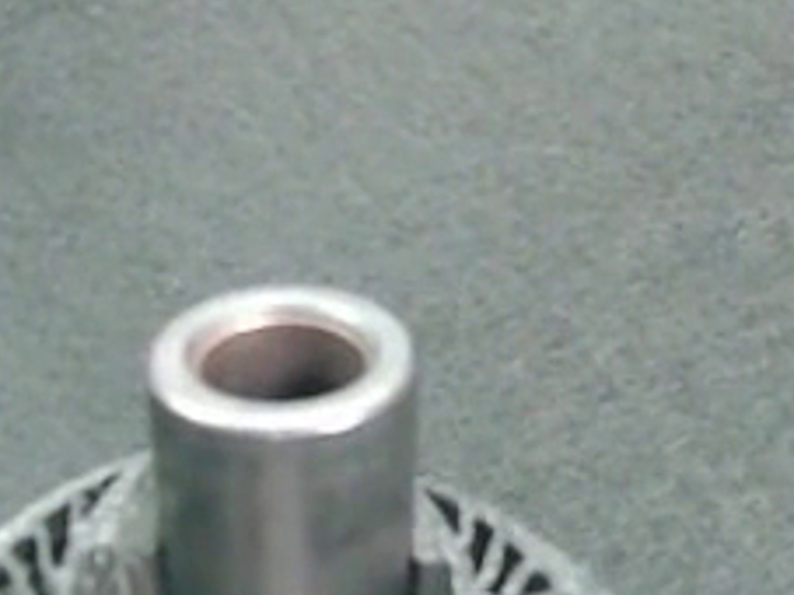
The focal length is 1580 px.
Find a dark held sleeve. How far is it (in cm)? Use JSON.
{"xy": [285, 558], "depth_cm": 10.9}
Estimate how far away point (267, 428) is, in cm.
10.5
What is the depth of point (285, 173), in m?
0.219
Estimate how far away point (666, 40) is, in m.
0.233
